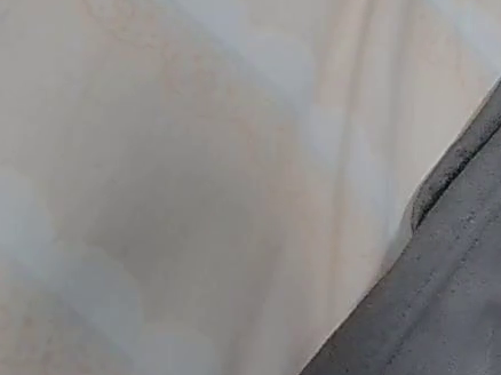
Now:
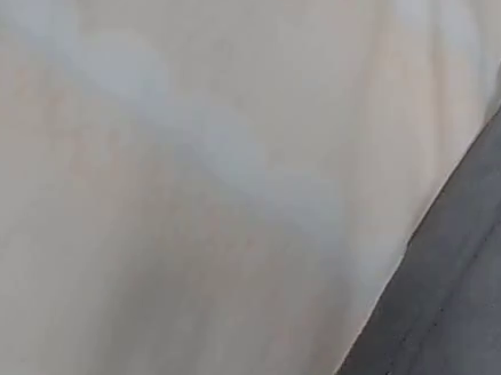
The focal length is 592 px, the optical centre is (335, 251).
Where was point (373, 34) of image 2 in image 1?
[271, 179]
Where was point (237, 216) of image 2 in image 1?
[108, 374]
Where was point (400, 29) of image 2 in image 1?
[302, 172]
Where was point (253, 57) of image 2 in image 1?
[139, 204]
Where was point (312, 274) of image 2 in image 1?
out of view
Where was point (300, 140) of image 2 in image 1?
[179, 296]
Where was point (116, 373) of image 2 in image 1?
out of view
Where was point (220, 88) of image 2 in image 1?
[101, 238]
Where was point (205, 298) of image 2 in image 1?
out of view
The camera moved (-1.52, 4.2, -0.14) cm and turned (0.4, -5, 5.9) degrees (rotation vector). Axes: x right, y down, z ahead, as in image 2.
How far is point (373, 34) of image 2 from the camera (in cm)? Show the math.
In image 1: (271, 179)
Lens distortion: too large to triangulate
Depth by eye ≈ 15.4 cm
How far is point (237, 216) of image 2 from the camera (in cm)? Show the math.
In image 1: (108, 374)
Lens distortion: too large to triangulate
Depth by eye ≈ 13.6 cm
